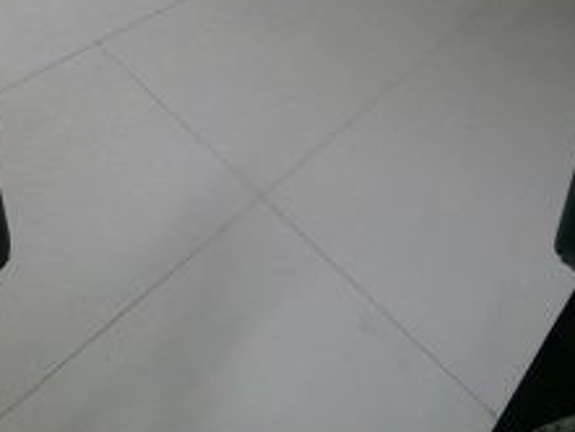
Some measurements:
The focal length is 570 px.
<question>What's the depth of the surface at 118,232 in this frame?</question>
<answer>roughly 18.4 cm</answer>
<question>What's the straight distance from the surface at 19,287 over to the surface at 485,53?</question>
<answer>roughly 24.1 cm</answer>
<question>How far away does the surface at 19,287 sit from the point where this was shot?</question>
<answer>roughly 16.5 cm</answer>
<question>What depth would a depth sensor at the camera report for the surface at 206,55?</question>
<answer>roughly 23.4 cm</answer>
